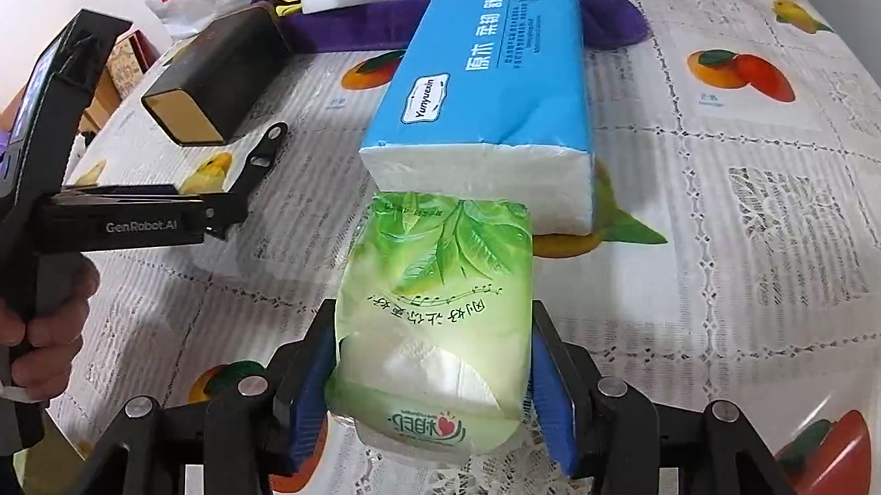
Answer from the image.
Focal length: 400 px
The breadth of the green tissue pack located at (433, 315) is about 52 millimetres.
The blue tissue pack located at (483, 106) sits 143 millimetres from the camera.
